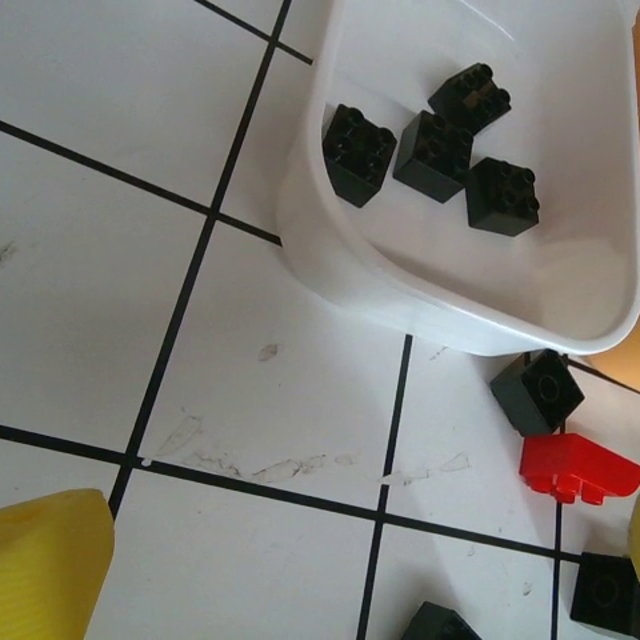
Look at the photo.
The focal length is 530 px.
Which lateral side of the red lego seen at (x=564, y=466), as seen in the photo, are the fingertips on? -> Left
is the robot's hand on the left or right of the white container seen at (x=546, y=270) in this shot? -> Left
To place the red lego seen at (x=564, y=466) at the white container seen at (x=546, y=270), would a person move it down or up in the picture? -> Up
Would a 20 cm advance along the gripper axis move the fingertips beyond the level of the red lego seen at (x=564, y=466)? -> Yep
